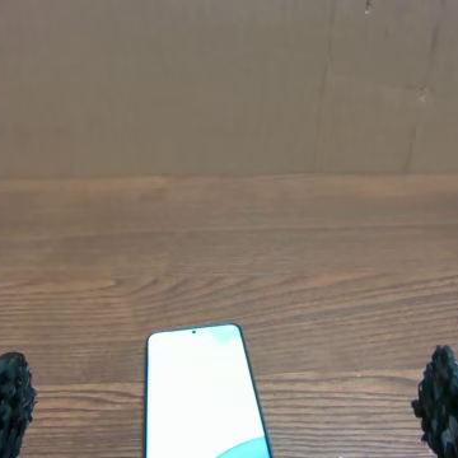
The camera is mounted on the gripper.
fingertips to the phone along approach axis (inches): 4.7
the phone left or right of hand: left
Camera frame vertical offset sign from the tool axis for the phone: down
